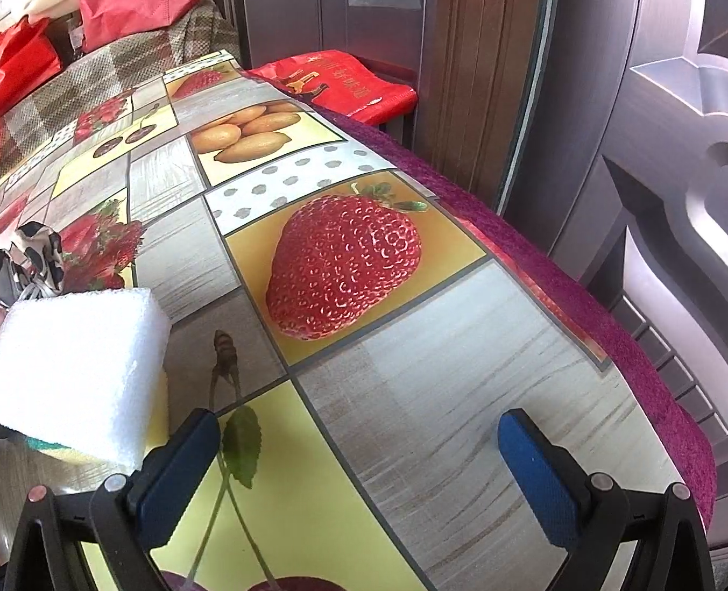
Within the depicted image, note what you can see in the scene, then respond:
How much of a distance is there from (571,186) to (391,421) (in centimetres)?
39.2

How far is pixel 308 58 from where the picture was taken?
0.579m

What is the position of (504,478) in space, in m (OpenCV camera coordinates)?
(0.049, 0.062, 0.094)

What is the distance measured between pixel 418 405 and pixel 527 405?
0.136ft

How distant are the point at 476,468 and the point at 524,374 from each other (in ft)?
0.132

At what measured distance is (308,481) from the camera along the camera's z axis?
0.097 meters

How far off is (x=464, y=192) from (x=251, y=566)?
0.208 metres

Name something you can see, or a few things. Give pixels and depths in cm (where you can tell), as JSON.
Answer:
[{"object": "yellow sponge", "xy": [71, 451]}, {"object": "foam block", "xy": [74, 371], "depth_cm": 6.6}]

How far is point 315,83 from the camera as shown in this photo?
0.545m

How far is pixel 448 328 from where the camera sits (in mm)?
126

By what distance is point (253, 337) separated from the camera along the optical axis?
127 millimetres

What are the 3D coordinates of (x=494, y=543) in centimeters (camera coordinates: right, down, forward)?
(4.4, 8.1, 8.1)

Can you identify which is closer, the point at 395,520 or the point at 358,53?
the point at 395,520

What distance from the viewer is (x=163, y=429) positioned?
0.327 ft

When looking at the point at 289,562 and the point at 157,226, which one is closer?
the point at 289,562

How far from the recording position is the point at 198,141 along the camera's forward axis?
0.230m

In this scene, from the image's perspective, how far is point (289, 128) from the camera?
0.741 feet

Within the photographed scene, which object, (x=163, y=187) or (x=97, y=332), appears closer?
(x=97, y=332)
